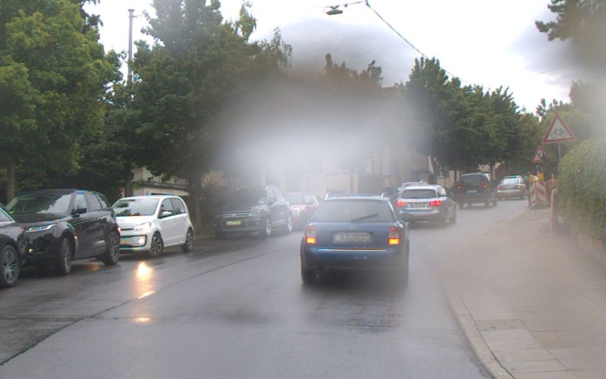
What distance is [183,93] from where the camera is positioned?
3141 centimetres

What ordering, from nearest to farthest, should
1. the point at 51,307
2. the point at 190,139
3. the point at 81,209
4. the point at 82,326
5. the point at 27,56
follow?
the point at 82,326 → the point at 51,307 → the point at 81,209 → the point at 27,56 → the point at 190,139

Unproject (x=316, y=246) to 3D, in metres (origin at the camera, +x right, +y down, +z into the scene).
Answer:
(0.20, 0.82, 14.24)

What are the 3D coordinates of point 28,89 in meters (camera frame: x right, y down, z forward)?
(-5.94, -2.07, 19.75)

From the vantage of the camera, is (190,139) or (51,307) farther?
(190,139)

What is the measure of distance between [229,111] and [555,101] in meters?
11.0

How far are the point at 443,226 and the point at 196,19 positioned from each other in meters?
10.9

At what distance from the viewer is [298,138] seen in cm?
5430

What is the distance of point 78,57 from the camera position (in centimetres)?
2142

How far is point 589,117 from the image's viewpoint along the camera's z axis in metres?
25.2

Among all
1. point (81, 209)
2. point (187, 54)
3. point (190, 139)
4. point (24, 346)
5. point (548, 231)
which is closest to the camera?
point (24, 346)

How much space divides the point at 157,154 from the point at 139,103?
2185mm

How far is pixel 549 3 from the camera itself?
4788 centimetres

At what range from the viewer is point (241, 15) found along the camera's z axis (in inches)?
1929

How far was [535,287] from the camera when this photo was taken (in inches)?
534

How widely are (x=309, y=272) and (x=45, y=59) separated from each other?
32.1ft

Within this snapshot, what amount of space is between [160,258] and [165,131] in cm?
1277

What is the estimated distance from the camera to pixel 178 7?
32409 millimetres

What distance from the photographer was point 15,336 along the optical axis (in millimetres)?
9602

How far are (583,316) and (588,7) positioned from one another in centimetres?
3781

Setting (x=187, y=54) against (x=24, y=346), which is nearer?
(x=24, y=346)

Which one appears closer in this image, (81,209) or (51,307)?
(51,307)

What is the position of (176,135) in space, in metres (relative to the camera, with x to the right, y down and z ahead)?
(-4.33, -1.77, 31.63)
